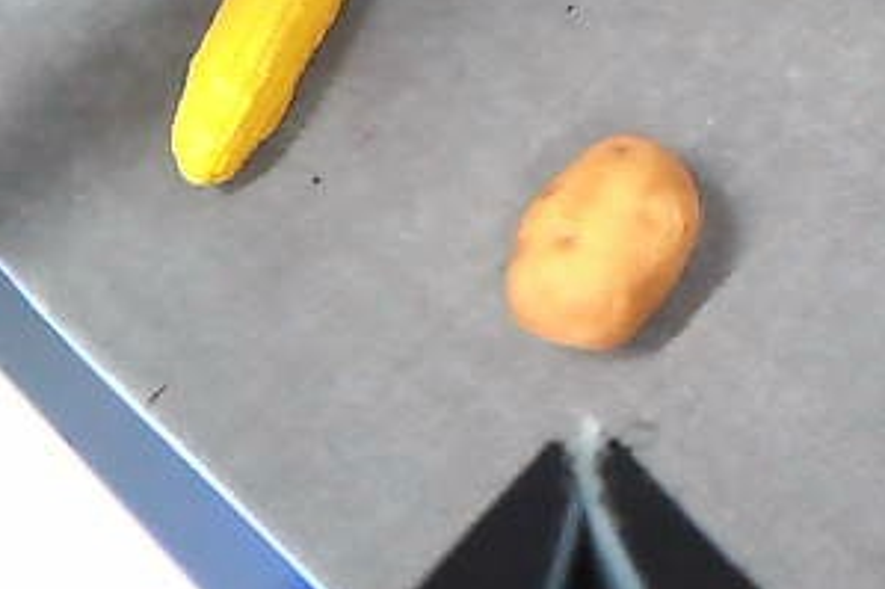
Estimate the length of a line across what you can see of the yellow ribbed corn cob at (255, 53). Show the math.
Actual span ≈ 4.3 cm
Opposite edges: (207, 29), (300, 76)
Span in the image = √((300 − 207)² + (76 − 29)²) = 104 px
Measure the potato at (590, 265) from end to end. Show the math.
Actual span ≈ 8.6 cm
Opposite edges: (553, 340), (653, 142)
Span in the image = √((653 − 553)² + (340 − 142)²) = 222 px
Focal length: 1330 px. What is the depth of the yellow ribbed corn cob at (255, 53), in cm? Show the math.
Depth = focal length × actual span / span in the image = 1330 × 4.3 / 104 = 55.0 cm
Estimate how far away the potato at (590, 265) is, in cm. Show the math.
Depth = focal length × actual span / span in the image = 1330 × 8.6 / 222 = 51.5 cm
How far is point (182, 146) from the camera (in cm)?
56.4
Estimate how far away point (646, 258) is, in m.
0.492
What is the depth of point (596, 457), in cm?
12.8
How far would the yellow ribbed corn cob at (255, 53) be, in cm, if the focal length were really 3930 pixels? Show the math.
Depth = focal length × actual span / span in the image = 3930 × 4.3 / 104 = 162.5 cm
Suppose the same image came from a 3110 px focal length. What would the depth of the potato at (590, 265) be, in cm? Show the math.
Depth = focal length × actual span / span in the image = 3110 × 8.6 / 222 = 120.5 cm
